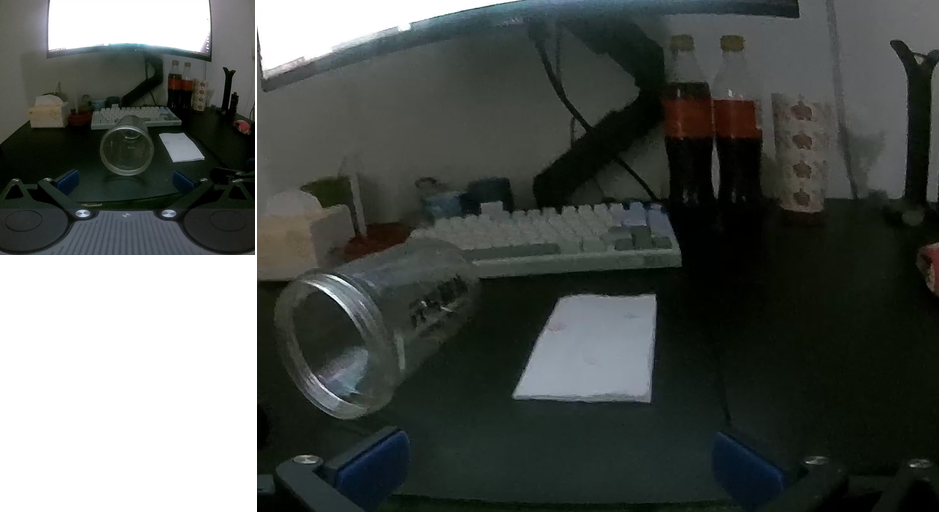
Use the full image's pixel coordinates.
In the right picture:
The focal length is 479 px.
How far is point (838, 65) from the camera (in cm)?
59.1
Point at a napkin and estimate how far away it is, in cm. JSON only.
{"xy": [594, 347], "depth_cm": 33.8}
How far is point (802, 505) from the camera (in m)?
0.068
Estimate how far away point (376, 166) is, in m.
0.766
